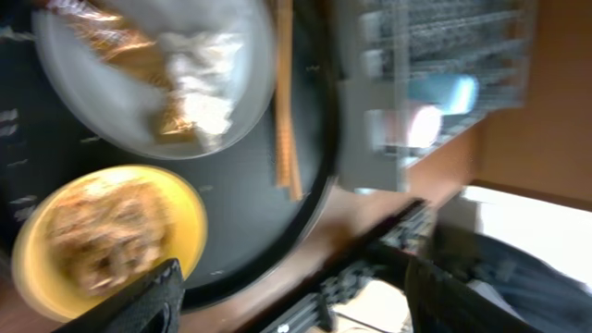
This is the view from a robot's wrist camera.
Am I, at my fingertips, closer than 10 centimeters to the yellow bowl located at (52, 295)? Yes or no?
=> No
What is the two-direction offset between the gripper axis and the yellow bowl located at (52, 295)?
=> 17.5 centimeters left, then 10.4 centimeters down
